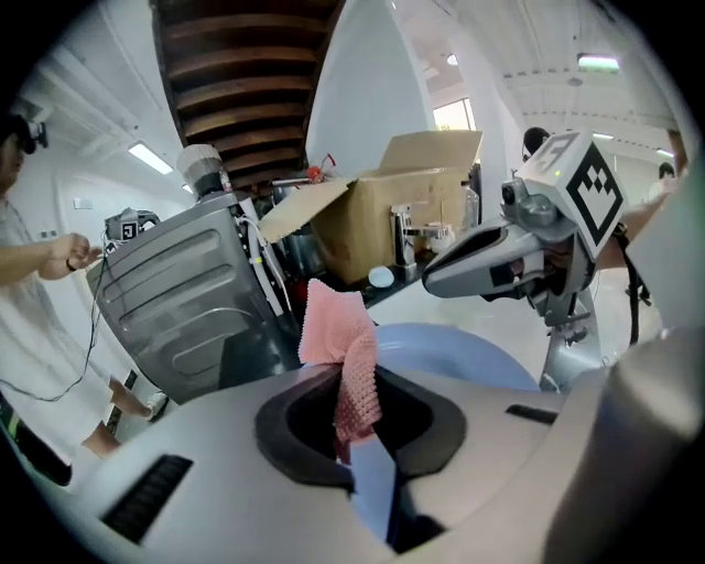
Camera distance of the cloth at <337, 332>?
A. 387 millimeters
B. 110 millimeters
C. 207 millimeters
B. 110 millimeters
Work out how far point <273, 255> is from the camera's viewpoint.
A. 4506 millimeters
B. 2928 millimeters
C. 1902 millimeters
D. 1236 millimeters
D. 1236 millimeters
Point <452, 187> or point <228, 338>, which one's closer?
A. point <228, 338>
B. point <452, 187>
A. point <228, 338>
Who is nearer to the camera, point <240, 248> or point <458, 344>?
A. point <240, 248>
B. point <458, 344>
B. point <458, 344>
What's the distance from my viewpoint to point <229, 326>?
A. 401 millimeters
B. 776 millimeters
A. 401 millimeters
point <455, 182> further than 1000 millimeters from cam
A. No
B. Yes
A. No
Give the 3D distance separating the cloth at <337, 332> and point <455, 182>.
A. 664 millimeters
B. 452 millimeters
A. 664 millimeters
